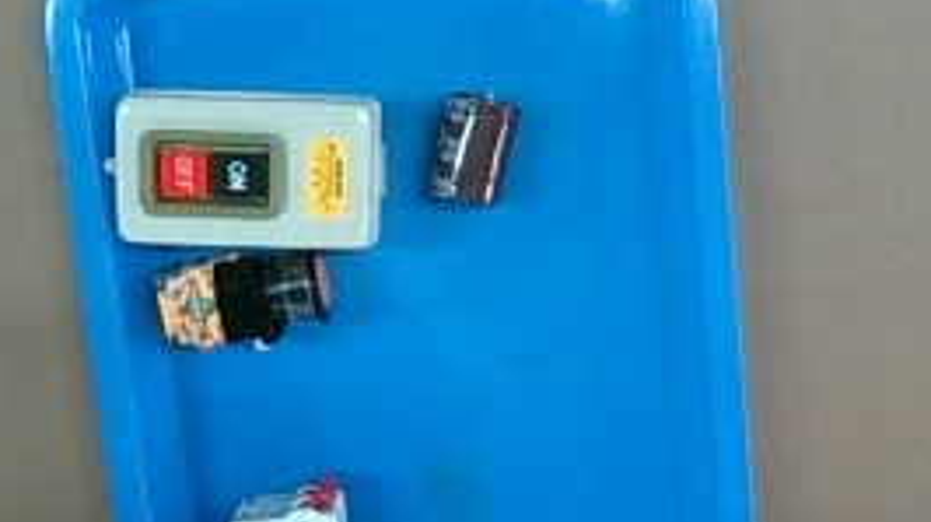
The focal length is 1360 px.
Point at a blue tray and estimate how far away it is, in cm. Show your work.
Pixel: (519, 376)
Edge pixels: (88, 338), (732, 273)
Apparent size = √((732 − 88)² + (338 − 273)²) = 647 px
Physical size ≈ 26.1 cm
Distance from the camera = focal length × physical size ÷ apparent size = 1360 × 26.1 ÷ 647 = 54.9 cm
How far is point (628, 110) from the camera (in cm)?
56.6
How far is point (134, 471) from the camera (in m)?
0.556
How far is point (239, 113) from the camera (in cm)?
51.2
